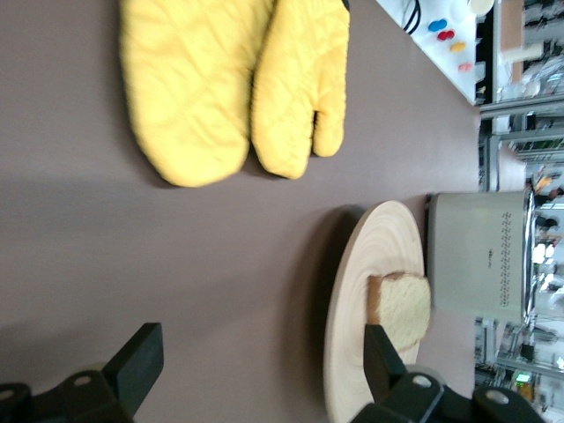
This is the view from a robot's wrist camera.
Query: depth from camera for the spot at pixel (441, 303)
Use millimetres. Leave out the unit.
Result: 681
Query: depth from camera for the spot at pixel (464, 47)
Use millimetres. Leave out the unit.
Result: 969
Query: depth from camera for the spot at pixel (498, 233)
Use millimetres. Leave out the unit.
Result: 612
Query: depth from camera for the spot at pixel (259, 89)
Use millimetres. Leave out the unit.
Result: 255
